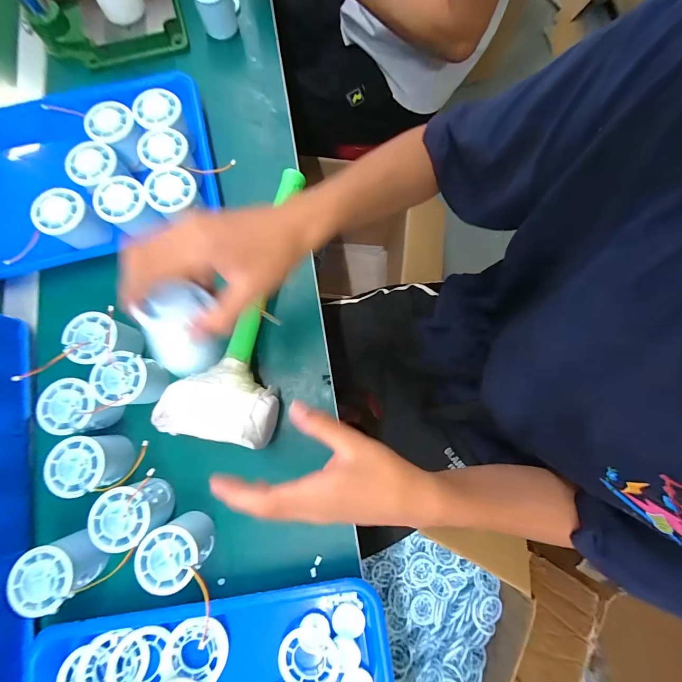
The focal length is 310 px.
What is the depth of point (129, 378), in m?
0.32
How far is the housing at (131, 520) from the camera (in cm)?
31.4
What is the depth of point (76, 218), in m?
0.35
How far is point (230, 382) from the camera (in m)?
0.32
